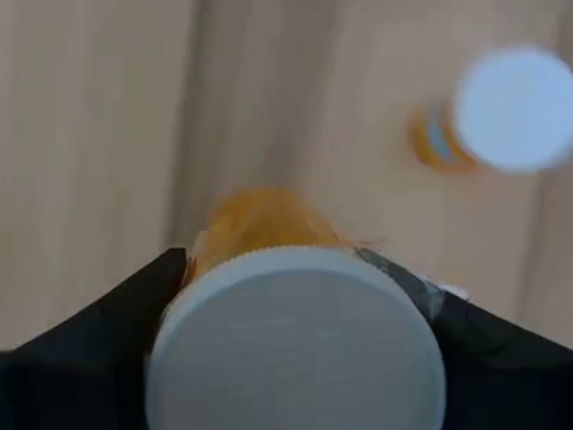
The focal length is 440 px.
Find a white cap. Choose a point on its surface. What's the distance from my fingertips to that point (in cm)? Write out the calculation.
Where the fingertips would meet: at (275, 274), depth ≈ 11.0 cm
White cap: at (520, 98), depth ≈ 16.2 cm
Ahead = object depth − fingertip depth = 16.2 − 11.0 = 5.2 cm
Right of the fingertips ≈ 9.6 cm
Down from the fingertips ≈ -5.5 cm
Distance = √(ahead² + right² + down²) = √(5.2² + 9.6² + (-5.5)²) = 12.2 cm
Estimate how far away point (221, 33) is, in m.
0.24
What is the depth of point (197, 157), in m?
0.24
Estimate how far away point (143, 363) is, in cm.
6.6
